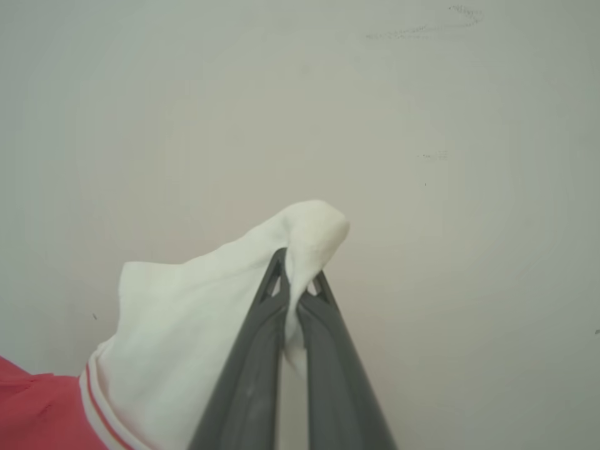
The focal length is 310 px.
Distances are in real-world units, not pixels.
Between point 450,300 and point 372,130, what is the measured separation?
0.606ft

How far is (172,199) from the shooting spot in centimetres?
35.4

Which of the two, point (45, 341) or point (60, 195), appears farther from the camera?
point (45, 341)

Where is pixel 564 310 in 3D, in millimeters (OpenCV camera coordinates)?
(253, 82, 276)

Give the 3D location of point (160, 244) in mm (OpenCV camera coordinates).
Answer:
(-164, 23, 360)

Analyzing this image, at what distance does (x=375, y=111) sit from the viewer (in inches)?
11.41

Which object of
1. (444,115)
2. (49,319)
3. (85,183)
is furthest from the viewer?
(49,319)

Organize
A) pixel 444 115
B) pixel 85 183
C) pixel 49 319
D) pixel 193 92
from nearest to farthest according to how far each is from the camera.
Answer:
1. pixel 444 115
2. pixel 193 92
3. pixel 85 183
4. pixel 49 319

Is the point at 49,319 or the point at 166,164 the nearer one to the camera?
the point at 166,164

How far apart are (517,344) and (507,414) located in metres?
0.086

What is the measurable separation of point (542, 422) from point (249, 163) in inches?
16.53

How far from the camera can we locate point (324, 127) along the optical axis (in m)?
0.301

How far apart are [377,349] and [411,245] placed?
120 mm

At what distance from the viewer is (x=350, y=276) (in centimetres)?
32.0

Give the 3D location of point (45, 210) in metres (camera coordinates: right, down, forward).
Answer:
(-0.330, -0.019, 0.398)

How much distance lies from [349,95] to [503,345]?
11.51 inches

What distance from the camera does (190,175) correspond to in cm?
34.5

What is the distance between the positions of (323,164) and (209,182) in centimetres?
12.8

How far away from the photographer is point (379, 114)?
0.289 m

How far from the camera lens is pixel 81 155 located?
14.73 inches

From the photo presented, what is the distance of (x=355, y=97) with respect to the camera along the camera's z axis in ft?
0.968

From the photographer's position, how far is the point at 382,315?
31.8 centimetres

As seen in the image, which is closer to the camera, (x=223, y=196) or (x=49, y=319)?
(x=223, y=196)
